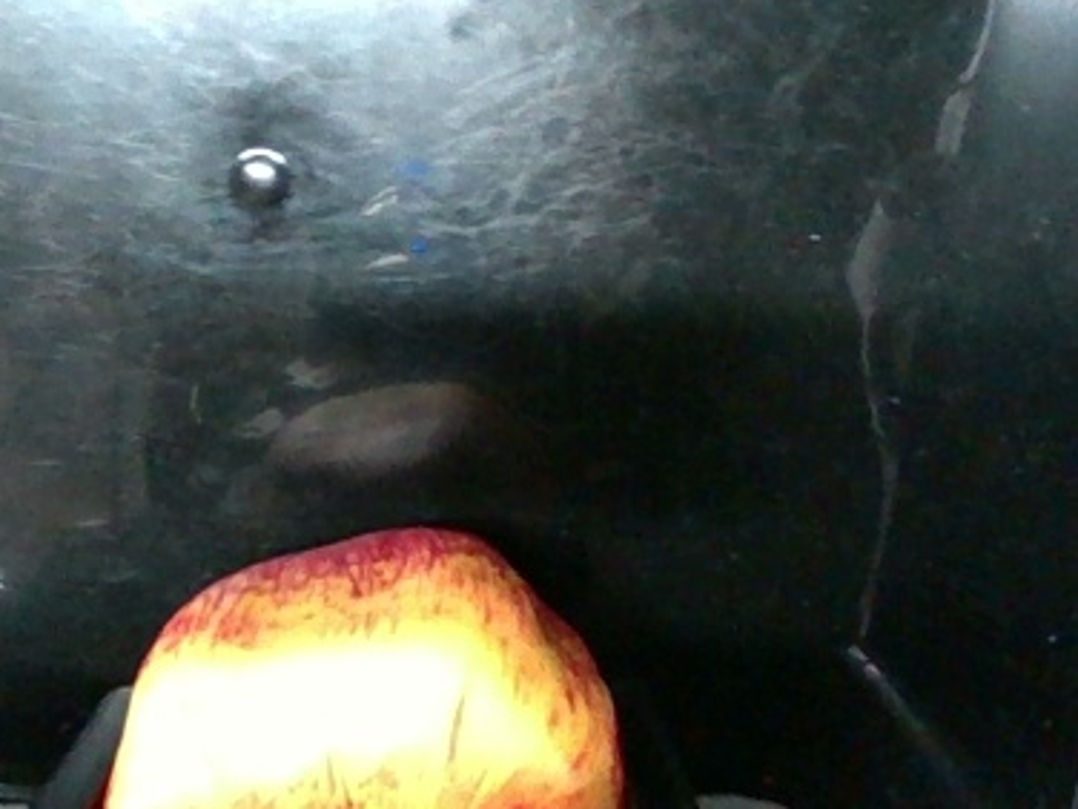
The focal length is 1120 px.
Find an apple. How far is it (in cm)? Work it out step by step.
Location: (362, 750)
Edges: (116, 760), (623, 760)
Size in the image = 623 - 116 = 507 px
Actual size ~ 5.7 cm
Depth = focal length * actual size / size in the image = 1120 * 5.7 / 507 = 12.6 cm
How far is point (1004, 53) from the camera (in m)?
0.160
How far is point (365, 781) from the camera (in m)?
0.117
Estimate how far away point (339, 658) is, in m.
0.124
